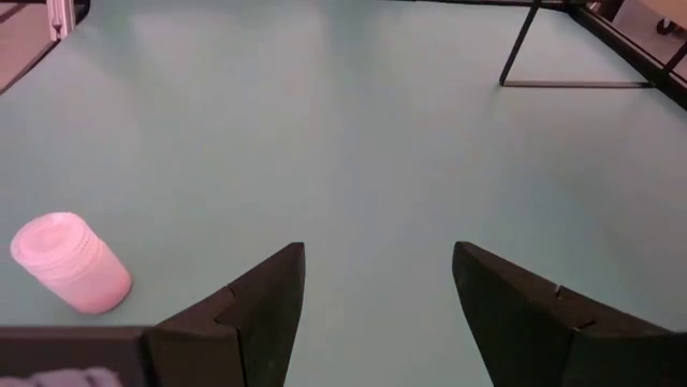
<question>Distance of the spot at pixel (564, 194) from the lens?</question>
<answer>29.7 centimetres</answer>
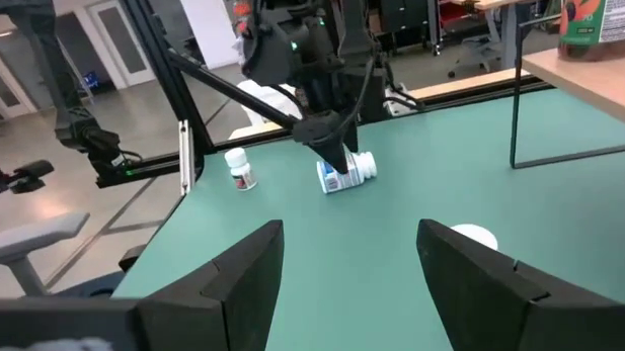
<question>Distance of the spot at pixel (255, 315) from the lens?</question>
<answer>7.5 centimetres</answer>
